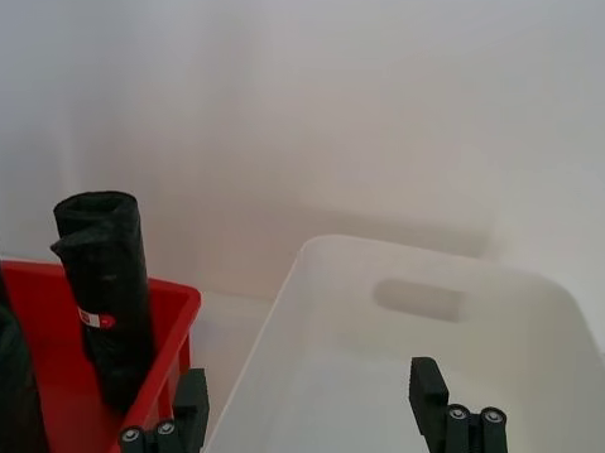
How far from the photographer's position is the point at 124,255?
0.970 ft

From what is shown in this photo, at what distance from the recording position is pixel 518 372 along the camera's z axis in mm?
385

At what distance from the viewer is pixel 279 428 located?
353 mm

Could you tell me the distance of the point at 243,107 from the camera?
0.412 metres

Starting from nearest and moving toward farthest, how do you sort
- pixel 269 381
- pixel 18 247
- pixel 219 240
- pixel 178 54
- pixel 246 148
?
pixel 269 381 → pixel 178 54 → pixel 246 148 → pixel 219 240 → pixel 18 247

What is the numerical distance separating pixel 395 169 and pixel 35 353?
0.335 m

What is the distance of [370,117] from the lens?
1.313ft

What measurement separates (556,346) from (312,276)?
0.179 meters

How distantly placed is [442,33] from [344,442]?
0.305m

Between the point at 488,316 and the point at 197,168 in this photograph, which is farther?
the point at 197,168

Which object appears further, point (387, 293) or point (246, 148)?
point (246, 148)

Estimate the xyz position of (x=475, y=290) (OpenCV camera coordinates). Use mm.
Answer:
(132, 49, 380)

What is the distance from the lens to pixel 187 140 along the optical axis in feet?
1.419

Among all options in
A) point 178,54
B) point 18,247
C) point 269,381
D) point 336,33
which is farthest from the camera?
point 18,247

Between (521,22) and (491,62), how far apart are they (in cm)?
3.2

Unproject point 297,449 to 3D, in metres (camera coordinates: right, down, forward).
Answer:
(-0.004, 0.155, 0.345)

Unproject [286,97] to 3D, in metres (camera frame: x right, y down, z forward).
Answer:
(-0.013, -0.104, 0.402)

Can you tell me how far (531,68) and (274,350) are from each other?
0.900ft

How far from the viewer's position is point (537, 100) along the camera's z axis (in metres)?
0.375

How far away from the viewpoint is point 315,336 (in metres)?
0.411

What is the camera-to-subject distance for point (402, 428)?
369mm

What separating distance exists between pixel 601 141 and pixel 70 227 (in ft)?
1.258

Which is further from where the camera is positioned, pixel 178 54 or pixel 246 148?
pixel 246 148
